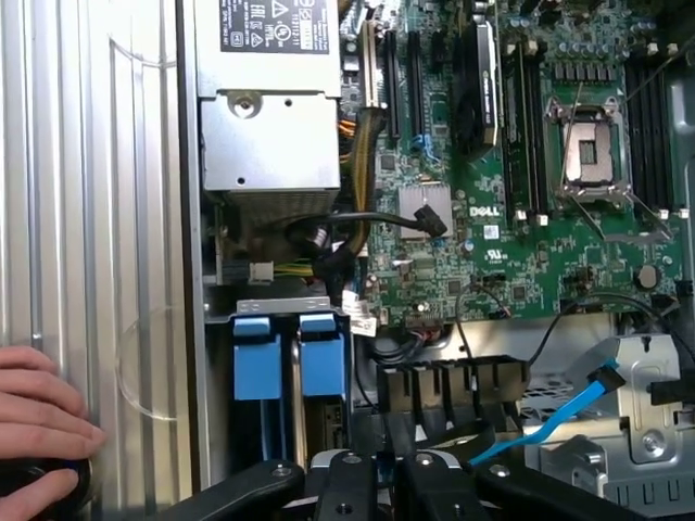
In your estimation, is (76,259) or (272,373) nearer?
(272,373)

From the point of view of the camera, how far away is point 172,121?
14.22 inches

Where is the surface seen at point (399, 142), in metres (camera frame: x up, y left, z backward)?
(0.104, -0.044, -0.361)

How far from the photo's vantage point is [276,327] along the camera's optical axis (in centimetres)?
21.3

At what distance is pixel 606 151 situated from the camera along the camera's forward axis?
0.384 meters

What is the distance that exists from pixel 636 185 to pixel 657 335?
6.19 inches

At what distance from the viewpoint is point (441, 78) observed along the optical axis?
14.47 inches

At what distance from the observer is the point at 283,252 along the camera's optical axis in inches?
13.67

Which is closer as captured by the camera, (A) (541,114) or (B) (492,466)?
(B) (492,466)

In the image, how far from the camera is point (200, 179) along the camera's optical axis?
19.5 centimetres

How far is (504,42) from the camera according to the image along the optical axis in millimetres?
367

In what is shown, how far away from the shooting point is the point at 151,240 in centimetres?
35.6

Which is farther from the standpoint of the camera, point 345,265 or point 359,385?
point 359,385

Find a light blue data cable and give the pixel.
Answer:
[544,429]

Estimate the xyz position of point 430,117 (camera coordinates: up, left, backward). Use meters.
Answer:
(0.127, -0.072, -0.365)

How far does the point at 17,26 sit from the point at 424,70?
0.337m

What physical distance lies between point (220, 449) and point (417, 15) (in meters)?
0.366

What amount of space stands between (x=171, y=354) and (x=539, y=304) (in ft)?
1.043
